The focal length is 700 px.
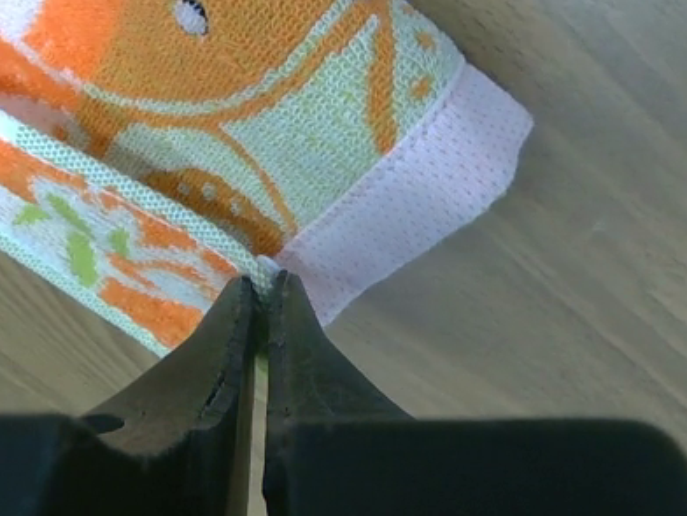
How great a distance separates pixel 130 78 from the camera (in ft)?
0.49

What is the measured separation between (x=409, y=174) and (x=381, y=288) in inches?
1.54

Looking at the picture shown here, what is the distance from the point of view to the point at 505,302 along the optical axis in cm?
17.9

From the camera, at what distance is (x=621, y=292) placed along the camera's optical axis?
175 millimetres

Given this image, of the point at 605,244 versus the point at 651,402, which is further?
the point at 651,402

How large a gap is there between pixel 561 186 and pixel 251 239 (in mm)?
73

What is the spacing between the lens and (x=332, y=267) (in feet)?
0.55

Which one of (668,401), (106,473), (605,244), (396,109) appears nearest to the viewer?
(106,473)

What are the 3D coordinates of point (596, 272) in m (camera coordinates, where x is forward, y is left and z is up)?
(0.173, -0.061, -0.003)

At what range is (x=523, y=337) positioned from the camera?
184mm

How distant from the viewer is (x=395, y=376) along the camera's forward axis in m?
0.19

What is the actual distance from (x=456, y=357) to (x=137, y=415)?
0.12 meters

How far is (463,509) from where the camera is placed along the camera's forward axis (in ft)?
0.11

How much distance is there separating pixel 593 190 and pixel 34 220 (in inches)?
5.34

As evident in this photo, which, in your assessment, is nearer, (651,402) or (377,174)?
(377,174)

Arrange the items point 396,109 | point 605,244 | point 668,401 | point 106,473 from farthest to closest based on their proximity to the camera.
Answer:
point 668,401
point 605,244
point 396,109
point 106,473

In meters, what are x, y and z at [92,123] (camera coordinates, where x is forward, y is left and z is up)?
(0.156, 0.059, 0.031)

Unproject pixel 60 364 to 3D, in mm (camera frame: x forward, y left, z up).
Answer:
(203, 84, -31)

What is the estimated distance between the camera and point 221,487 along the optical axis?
6.7 cm

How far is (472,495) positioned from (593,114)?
13.5 centimetres

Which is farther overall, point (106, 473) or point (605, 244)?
point (605, 244)

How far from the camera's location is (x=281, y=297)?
12.8 centimetres

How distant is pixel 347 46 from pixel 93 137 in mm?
64
